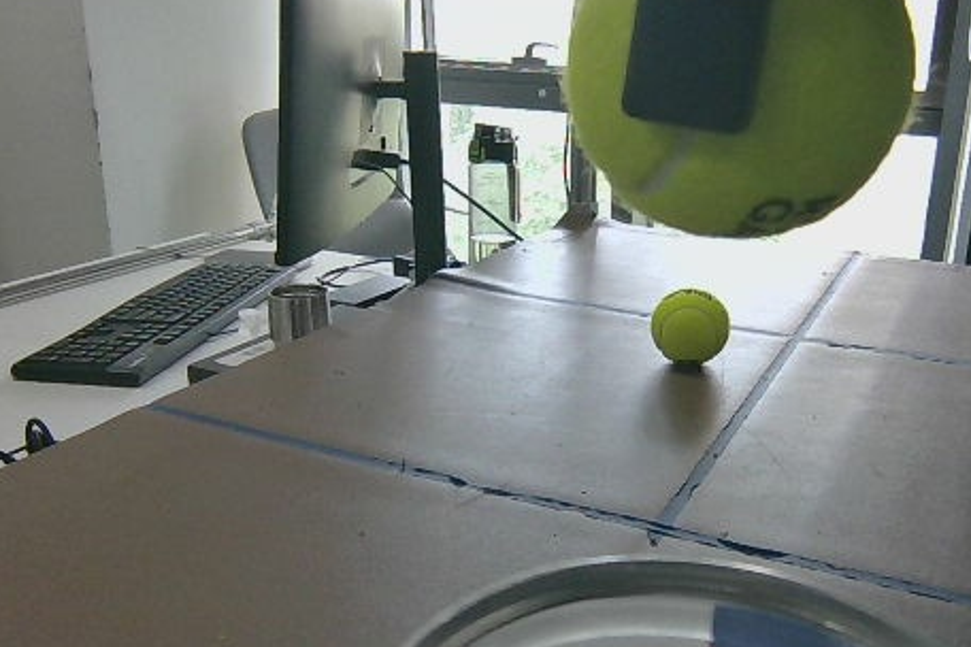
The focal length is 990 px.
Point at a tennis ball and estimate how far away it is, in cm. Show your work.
Pixel: (688, 324)
Opposite edges: (650, 325), (729, 325)
Size in pixels = 729 - 650 = 79 px
Real size ~ 6.6 cm
Distance = focal length * real size / size in pixels = 990 * 6.6 / 79 = 82.7 cm
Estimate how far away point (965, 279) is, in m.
1.173
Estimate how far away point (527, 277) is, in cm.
111.4
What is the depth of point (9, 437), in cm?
89.2
